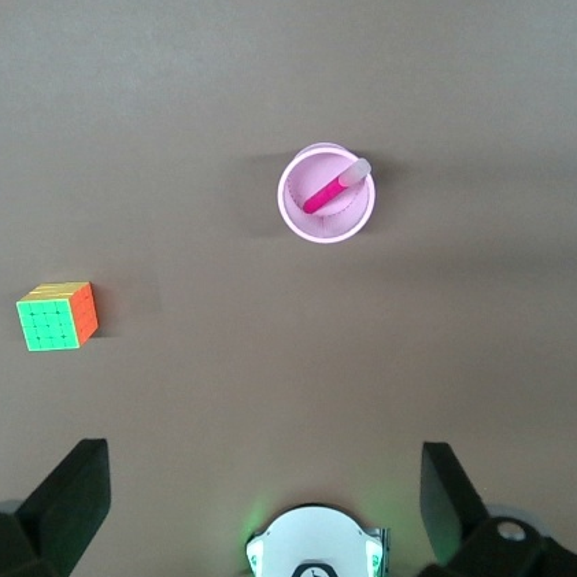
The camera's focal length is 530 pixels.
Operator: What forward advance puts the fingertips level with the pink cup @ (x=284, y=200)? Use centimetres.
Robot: 35 centimetres
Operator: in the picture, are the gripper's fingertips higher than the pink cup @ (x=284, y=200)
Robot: no
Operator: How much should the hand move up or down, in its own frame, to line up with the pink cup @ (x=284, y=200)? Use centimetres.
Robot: 10 centimetres up
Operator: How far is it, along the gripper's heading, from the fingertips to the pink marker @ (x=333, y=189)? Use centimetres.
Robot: 37 centimetres
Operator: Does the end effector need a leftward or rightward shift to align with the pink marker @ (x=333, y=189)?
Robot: right
